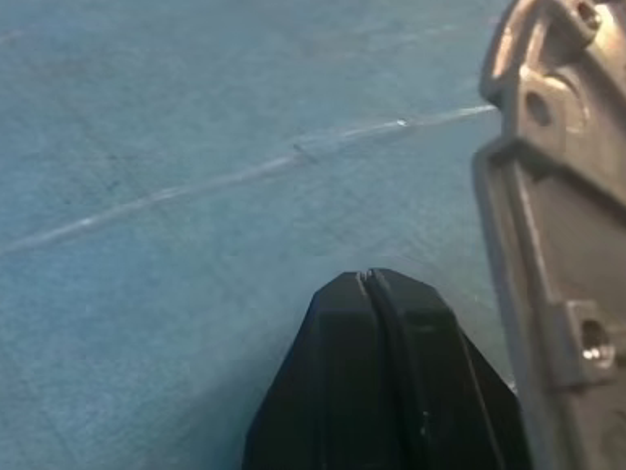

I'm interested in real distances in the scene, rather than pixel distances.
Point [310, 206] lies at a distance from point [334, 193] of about 0.8 centimetres.
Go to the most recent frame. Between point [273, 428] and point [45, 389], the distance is 4.6 centimetres.
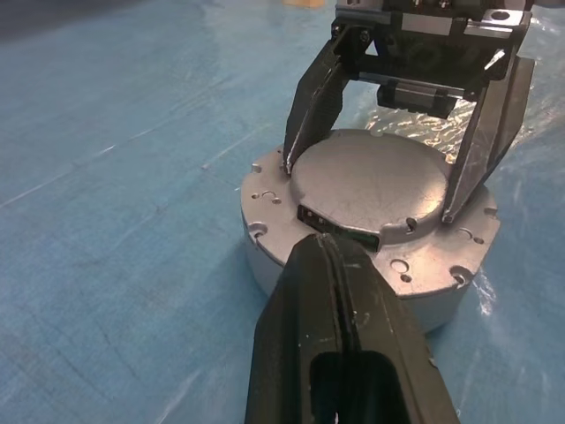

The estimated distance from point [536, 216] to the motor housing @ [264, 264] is 15.1 centimetres.
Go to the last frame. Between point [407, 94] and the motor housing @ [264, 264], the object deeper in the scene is point [407, 94].
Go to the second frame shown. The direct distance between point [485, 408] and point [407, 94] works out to 13.3 centimetres.
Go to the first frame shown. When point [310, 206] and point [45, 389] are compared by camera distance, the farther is point [310, 206].
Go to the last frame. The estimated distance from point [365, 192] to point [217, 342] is 7.6 centimetres.
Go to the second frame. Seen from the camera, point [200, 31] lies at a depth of 38.1 centimetres.
